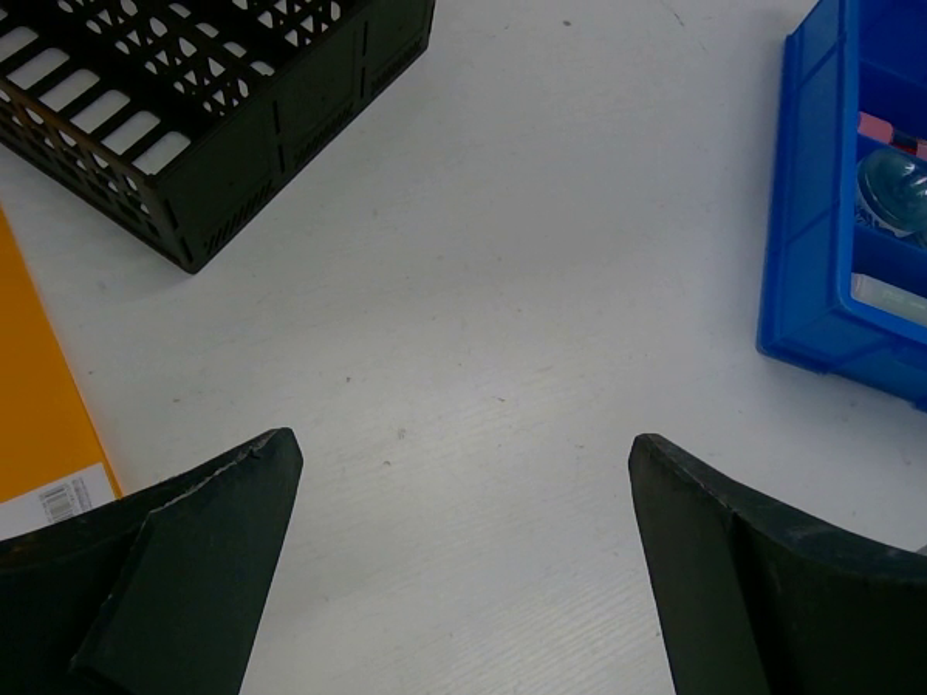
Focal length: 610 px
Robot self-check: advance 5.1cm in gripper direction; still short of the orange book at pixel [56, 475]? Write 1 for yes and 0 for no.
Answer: 1
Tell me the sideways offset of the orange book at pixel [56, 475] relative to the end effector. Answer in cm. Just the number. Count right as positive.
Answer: -21.0
